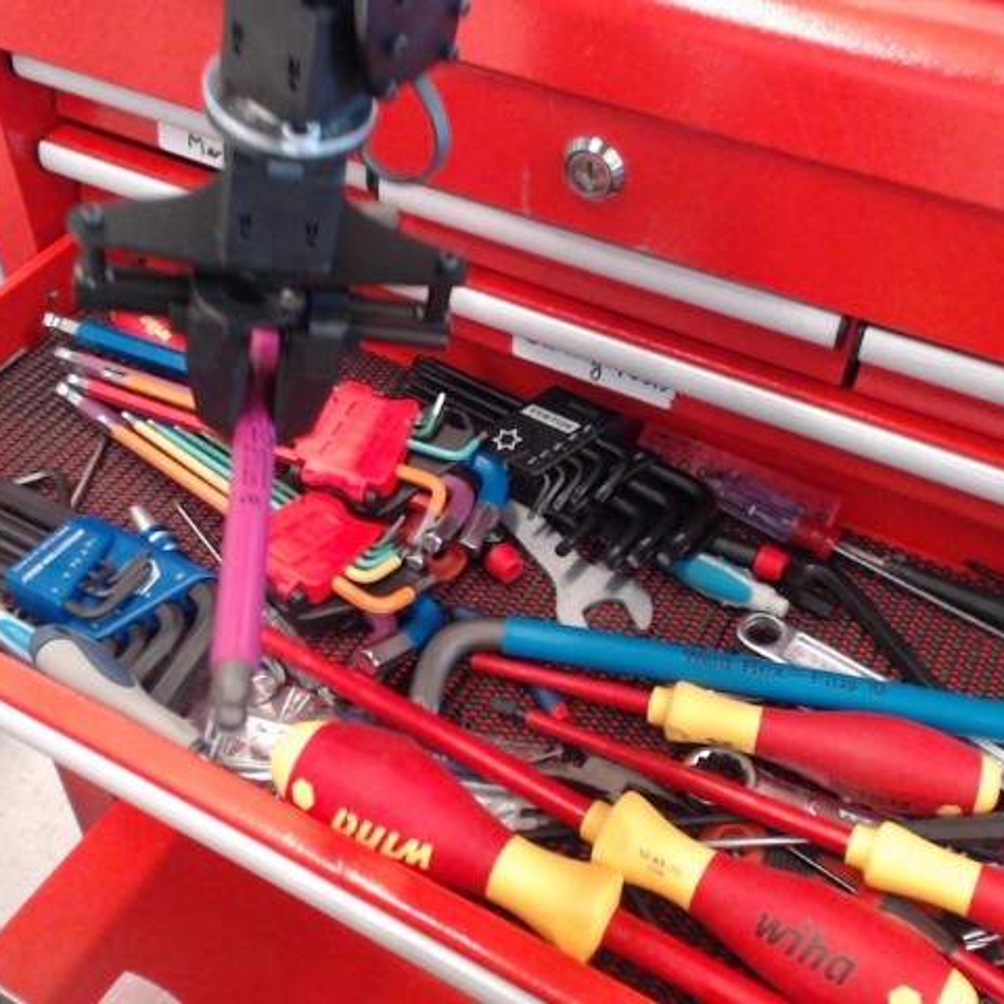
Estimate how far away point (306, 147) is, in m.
0.283
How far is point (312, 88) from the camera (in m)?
0.275
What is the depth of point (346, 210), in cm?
34.2
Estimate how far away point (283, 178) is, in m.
0.299
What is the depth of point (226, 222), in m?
0.309
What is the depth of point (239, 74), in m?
0.285
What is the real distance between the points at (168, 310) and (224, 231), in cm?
3.7
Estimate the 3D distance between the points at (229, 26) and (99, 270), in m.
0.081
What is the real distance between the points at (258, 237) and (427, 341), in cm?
6.0
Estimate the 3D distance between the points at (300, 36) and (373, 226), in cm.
7.6
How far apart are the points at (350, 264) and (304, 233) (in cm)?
2.0
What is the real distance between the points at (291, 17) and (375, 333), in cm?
10.0
